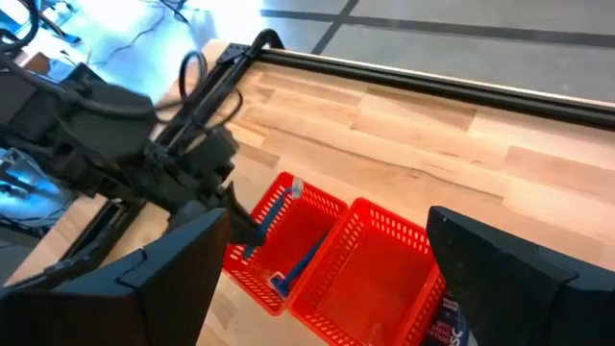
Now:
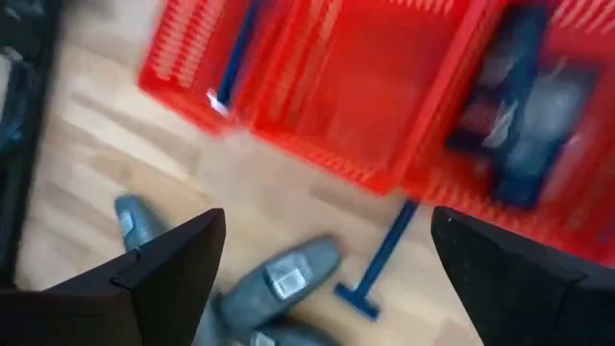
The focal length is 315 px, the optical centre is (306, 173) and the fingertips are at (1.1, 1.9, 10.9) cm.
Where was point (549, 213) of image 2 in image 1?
out of view
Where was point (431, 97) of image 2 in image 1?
[415, 306]
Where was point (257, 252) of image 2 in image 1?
out of view
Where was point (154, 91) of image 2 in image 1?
[231, 268]
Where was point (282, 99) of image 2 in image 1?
[315, 287]
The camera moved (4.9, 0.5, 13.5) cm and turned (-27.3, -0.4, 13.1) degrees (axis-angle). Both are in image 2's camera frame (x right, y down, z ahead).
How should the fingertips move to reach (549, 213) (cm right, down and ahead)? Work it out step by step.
Same point in image 1: out of view, so can't triangulate
Estimated depth ≈ 20.2 cm
Right of the camera ≈ 15.8 cm
Down from the camera ≈ 2.6 cm
From the fingertips = (right, down, depth) - fingertips = (15.8, 2.6, 20.2) - (1.1, 1.9, 10.9) = (14.7, 0.7, 9.3) cm
Between the fingers? no
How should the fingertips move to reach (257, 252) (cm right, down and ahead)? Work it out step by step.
Same point in image 1: out of view, so can't triangulate
Estimated depth ≈ 29.9 cm
Right of the camera = (x - centre x) · depth / focal length = (257 - 306) · 29.9 / 315 = -4.7 cm
Down from the camera = (y - centre y) · depth / focal length = (252 - 173) · 29.9 / 315 = 7.5 cm
From the fingertips = (right, down, depth) - fingertips = (-4.7, 7.5, 29.9) - (1.1, 1.9, 10.9) = (-5.8, 5.6, 19.0) cm
Between the fingers? no
